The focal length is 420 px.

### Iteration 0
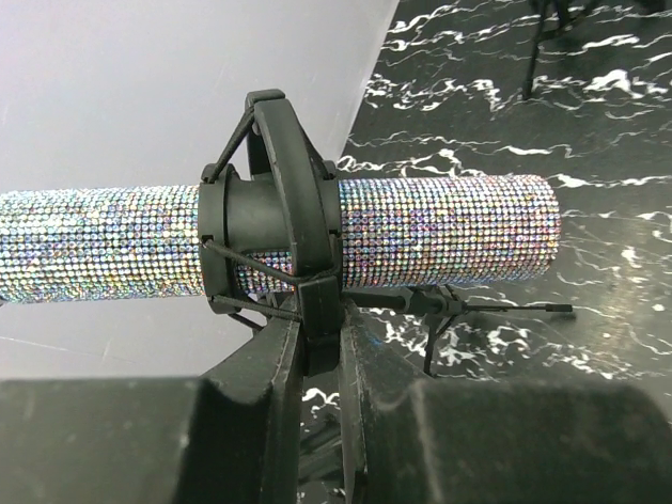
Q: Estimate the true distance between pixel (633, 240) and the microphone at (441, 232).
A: 37.8 centimeters.
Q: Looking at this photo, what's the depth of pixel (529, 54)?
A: 54.6 centimeters.
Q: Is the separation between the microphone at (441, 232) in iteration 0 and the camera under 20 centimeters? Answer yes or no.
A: Yes.

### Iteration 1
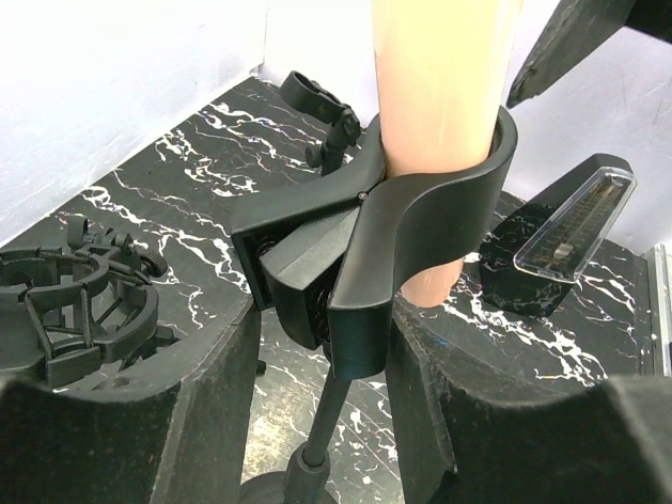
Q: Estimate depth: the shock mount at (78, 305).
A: 15.8 centimeters.
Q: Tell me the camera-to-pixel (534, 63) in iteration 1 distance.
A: 15.5 centimeters.
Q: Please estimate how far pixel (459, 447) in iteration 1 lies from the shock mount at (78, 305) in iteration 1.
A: 15.2 centimeters.
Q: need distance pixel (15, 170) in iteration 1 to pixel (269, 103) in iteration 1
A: 39.9 centimeters.
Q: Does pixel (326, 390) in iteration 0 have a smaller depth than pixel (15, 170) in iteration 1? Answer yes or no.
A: No.
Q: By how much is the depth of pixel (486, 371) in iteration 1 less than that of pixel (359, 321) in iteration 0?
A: 3.2 centimeters.
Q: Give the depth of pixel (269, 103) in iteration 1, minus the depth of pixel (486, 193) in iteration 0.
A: 56.8 centimeters.
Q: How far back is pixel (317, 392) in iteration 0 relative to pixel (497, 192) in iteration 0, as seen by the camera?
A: 42.4 centimeters.
